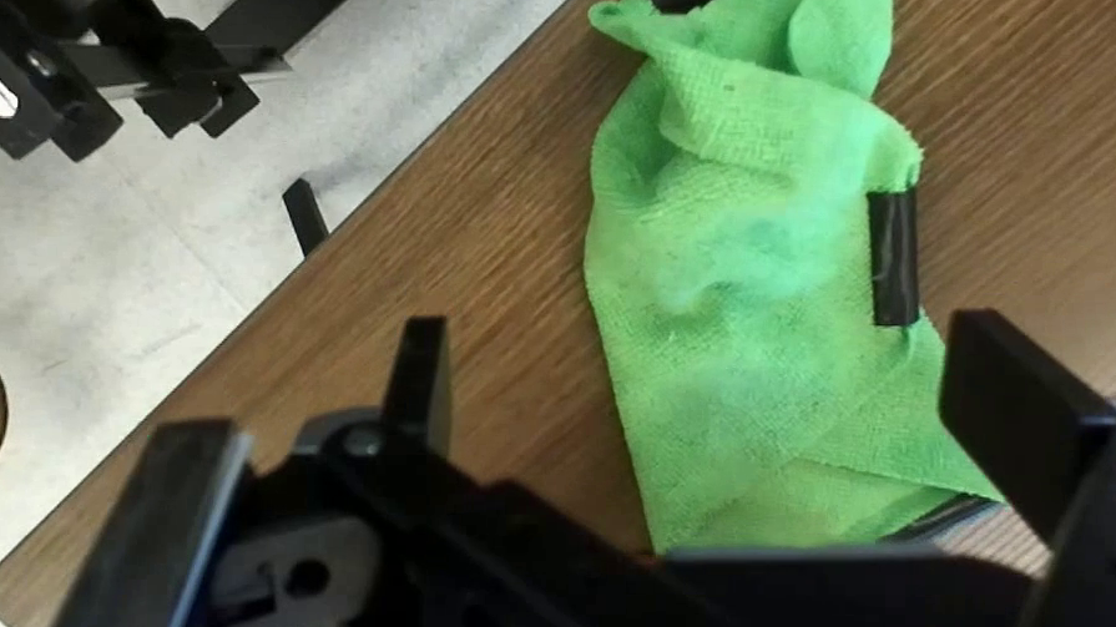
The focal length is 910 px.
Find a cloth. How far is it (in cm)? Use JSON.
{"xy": [792, 449], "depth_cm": 32.2}
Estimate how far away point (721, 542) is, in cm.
33.4
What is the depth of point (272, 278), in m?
1.021
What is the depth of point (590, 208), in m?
0.311
